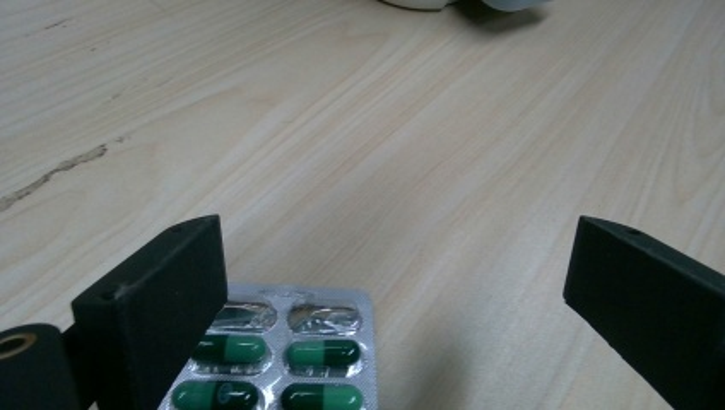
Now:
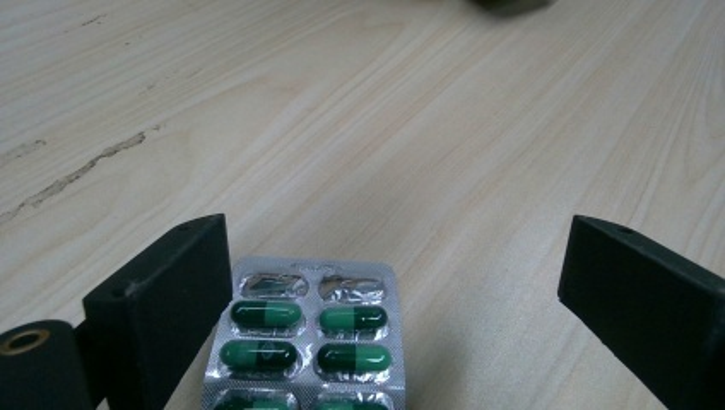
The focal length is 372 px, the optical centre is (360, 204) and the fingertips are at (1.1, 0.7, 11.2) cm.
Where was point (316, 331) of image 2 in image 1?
[282, 367]
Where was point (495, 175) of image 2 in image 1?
[479, 193]
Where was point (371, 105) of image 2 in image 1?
[352, 118]
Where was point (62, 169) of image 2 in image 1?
[12, 184]
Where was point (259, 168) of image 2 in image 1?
[229, 184]
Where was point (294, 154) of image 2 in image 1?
[268, 170]
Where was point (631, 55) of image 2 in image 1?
[619, 70]
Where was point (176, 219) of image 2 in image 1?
[137, 239]
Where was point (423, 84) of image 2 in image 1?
[406, 97]
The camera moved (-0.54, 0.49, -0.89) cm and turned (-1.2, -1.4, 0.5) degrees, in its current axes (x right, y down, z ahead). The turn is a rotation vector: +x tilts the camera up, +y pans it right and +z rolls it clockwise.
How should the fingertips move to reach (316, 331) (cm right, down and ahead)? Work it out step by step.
In image 1: (282, 367)
Lens distortion: small
Corrected for the turn = (282, 367) rotated by (1.2, 1.4, -0.5) degrees = (293, 358)
Parallax in y = 358 - 331 = 27 px
Pixels from centre = 358 - 204 = 154 px
Depth = (focal length × move down - pixels from centre × move ahead) / parallax = (372 × 0.49 - 154 × (-0.89)) / 27 = (182.28 - (-137.06)) / 27 = 319.34 / 27 = 11.8 cm
Right of the camera = (x - centre x) × depth / focal length = (316 - 360) × 11.8 / 372 = -1.4 cm
Down from the camera = (y - centre y) × depth / focal length = (331 - 204) × 11.8 / 372 = 4.0 cm
From the fingertips = (right, down, depth) - fingertips = (-1.4, 4.0, 11.8) - (1.1, 0.7, 11.2) = (-2.5, 3.3, 0.6) cm
Between the fingers? no
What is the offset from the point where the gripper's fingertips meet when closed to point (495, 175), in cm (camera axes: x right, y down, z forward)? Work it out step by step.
In image 1: (479, 193)
Lens distortion: small
Corrected for the turn = (479, 193) rotated by (1.2, 1.4, -0.5) degrees = (489, 184)
Parallax in y = 184 - 175 = 9 px, too small to triangulate
Estimated depth ≈ 16.4 cm
Right of the camera = (x - centre x) × depth / focal length = (495 - 360) × 16.4 / 372 = 6.0 cm
Down from the camera = (y - centre y) × depth / focal length = (175 - 204) × 16.4 / 372 = -1.3 cm
From the fingertips = (right, down, depth) - fingertips = (6.0, -1.3, 16.4) - (1.1, 0.7, 11.2) = (4.9, -2.0, 5.2) cm
Between the fingers? no
